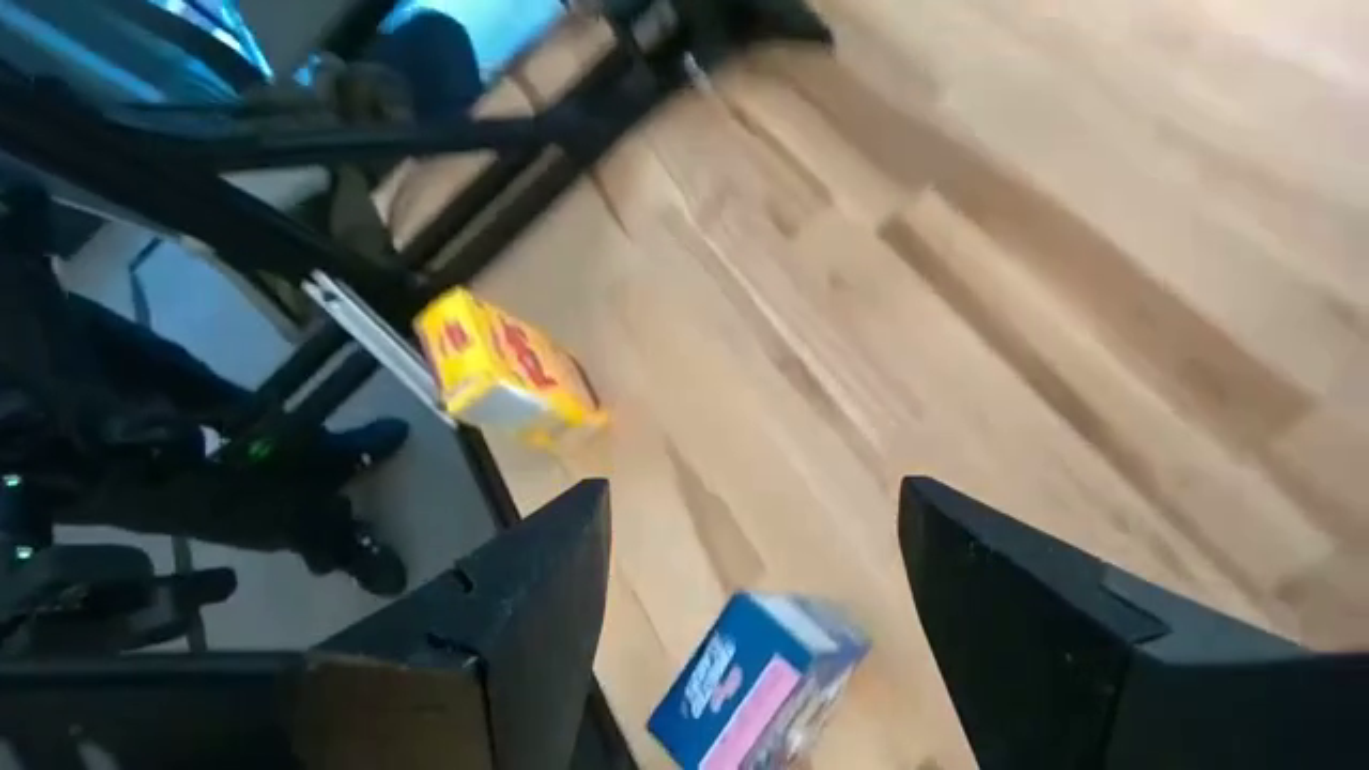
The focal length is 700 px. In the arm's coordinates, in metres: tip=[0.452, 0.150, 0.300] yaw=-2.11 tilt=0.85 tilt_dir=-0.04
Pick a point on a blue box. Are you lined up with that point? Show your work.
Blue box: at (739, 715)
Spot straight below the gripper: (993, 604)
Offset right in the picture ~ -0.088 m
Offset up in the picture ~ -0.048 m
Picture right, in the arm's axes = (cos(yaw), sin(yaw)) = (cos(-2.11), sin(-2.11)) = (-0.513, -0.858)
Picture up, in the arm's axes = (-sin(yaw), cos(yaw)) = (0.858, -0.513)
Move = offset right * picture right + offset up * picture up = -0.088 * (-0.513, -0.858) + (-0.048) * (0.858, -0.513) = (0.004, 0.100) m
Goal = tip + move = (0.452, 0.150) + (0.004, 0.100) = (0.456, 0.250) m
Length of the move = sqrt(0.004**2 + 0.100**2) = 0.100 m
Lined up (within 0.02 m)? 0.100 >= 0.02, so no
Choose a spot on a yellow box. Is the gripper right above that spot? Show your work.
Yellow box: at (516, 392)
Spot straight below the gripper: (993, 604)
Offset right in the picture ~ -0.234 m
Offset up in the picture ~ 0.119 m
Picture right, in the arm's axes = (cos(yaw), sin(yaw)) = (cos(-2.11), sin(-2.11)) = (-0.513, -0.858)
Picture up, in the arm's axes = (-sin(yaw), cos(yaw)) = (0.858, -0.513)
Move = offset right * picture right + offset up * picture up = -0.234 * (-0.513, -0.858) + 0.119 * (0.858, -0.513) = (0.222, 0.140) m
Goal = tip + move = (0.452, 0.150) + (0.222, 0.140) = (0.674, 0.290) m
Length of the move = sqrt(0.222**2 + 0.140**2) = 0.262 m
Lined up (within 0.02 m)? 0.262 >= 0.02, so no
